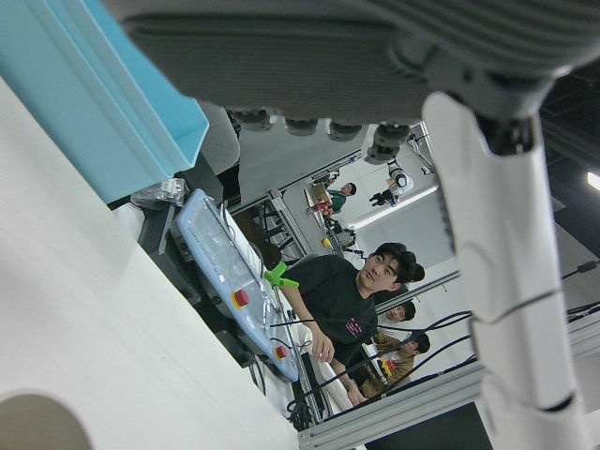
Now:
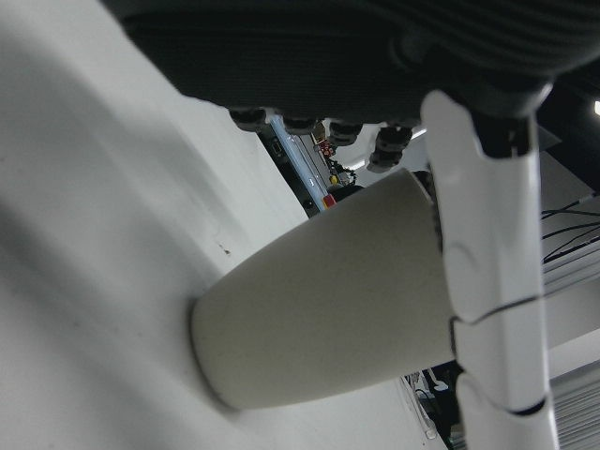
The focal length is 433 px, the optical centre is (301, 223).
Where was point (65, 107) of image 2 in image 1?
out of view
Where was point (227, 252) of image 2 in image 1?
out of view
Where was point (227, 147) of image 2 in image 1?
[50, 281]
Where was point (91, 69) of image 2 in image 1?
out of view
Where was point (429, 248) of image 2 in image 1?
out of view
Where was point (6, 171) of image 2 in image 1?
out of view
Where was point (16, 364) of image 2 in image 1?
out of view
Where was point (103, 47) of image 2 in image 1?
out of view
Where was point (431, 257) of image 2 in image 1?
out of view
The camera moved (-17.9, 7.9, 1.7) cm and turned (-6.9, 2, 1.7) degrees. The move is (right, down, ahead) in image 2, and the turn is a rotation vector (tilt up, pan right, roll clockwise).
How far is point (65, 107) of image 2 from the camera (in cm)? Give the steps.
Same point in image 1: out of view, so can't triangulate
Estimated depth ~ 16.5 cm
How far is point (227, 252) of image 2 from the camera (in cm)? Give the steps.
Same point in image 1: out of view, so can't triangulate
Estimated depth ~ 25.9 cm
